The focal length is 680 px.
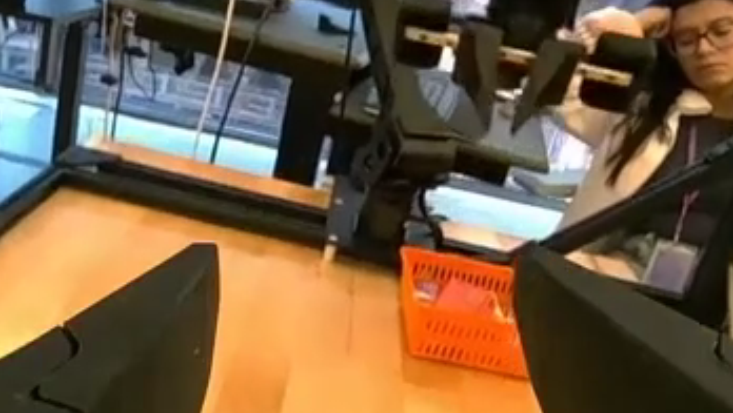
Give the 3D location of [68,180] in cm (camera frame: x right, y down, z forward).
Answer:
(-34.1, -2.9, 75.1)

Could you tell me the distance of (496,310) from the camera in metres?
0.692

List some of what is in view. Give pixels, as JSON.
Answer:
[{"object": "person", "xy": [717, 129]}]

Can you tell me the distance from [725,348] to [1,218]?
2.189 ft

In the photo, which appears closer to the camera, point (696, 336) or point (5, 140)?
point (696, 336)

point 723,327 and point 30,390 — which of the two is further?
point 723,327

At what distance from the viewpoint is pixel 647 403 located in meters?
0.076

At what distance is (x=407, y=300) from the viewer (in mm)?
643

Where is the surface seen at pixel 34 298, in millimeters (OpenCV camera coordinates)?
(-278, 77, 554)

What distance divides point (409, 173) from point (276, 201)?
183 mm

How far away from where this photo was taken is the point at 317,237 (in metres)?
0.781

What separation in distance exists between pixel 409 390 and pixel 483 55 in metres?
0.280

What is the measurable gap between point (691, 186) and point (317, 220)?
0.410m

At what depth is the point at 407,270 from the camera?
0.680 meters

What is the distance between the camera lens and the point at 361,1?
2.645ft

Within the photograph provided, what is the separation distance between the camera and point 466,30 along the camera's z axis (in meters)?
0.536

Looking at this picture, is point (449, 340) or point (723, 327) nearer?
point (449, 340)

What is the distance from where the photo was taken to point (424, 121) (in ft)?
2.419
